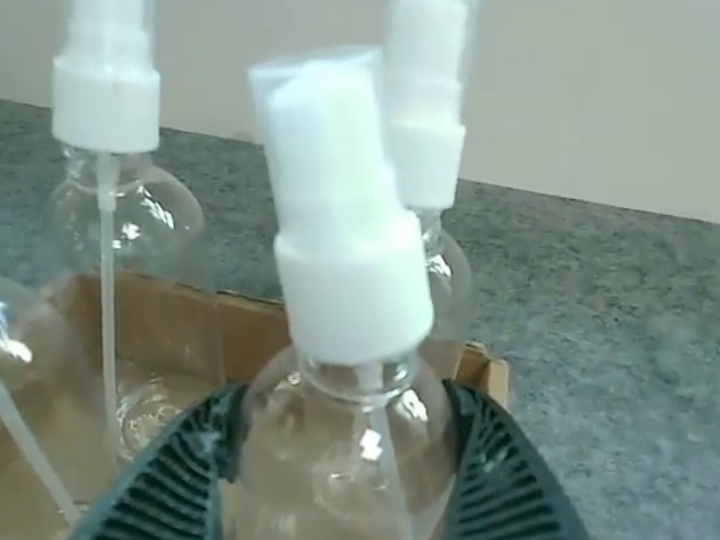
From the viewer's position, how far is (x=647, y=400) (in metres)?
0.232

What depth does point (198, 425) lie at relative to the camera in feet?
0.344

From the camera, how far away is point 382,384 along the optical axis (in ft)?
0.316

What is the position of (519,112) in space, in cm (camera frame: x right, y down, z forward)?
(8.8, -8.7, 33.3)

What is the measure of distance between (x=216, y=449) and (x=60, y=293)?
0.127 meters

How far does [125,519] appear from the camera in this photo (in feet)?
0.272

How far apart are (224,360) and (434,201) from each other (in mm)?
122

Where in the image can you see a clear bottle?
(336, 488)

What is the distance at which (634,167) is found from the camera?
1.096 ft

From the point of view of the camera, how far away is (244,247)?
0.969 ft

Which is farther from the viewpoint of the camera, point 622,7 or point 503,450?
point 622,7

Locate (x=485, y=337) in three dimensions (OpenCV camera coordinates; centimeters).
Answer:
(5.4, 2.9, 25.4)

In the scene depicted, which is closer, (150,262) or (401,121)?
(401,121)

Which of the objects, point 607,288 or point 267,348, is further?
point 607,288

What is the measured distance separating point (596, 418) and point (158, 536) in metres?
0.183

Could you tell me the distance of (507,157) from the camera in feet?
1.146

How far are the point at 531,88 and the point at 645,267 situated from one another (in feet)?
0.366

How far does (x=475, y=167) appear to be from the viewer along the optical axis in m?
0.358
